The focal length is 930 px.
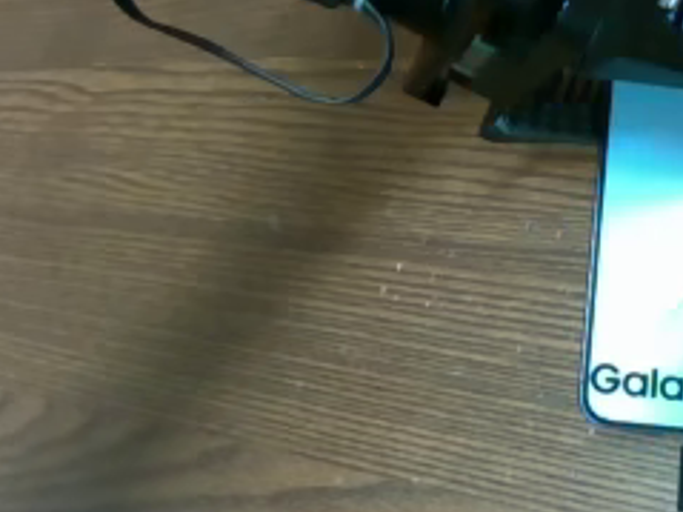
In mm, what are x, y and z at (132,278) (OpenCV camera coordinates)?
(-92, 11, 436)

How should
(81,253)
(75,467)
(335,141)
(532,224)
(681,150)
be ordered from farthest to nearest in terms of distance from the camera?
(81,253) > (75,467) > (335,141) > (532,224) > (681,150)

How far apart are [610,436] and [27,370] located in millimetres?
287

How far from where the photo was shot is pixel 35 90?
50.5 centimetres

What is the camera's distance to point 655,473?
28.7 centimetres

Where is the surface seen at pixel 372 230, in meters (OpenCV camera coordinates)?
(0.014, -0.010, 0.369)

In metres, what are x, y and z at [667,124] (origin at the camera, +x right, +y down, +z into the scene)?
(0.109, -0.044, 0.300)

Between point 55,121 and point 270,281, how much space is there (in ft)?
0.553

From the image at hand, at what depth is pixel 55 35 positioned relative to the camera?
0.505 meters

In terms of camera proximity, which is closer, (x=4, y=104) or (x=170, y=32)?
(x=170, y=32)

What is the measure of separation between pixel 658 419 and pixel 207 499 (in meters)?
0.192

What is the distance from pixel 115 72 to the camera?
473 millimetres

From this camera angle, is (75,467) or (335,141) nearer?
(335,141)

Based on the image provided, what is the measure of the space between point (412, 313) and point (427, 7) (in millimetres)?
140

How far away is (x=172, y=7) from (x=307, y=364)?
196 millimetres

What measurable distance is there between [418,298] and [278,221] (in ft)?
0.254

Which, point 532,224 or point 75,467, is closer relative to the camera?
point 532,224

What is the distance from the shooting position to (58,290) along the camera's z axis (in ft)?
1.514

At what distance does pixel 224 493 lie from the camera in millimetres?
380

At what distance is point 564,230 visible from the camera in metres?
0.323

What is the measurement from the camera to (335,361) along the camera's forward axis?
1.197 feet

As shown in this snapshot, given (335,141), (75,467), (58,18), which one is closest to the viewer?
(335,141)

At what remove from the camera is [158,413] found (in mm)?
409
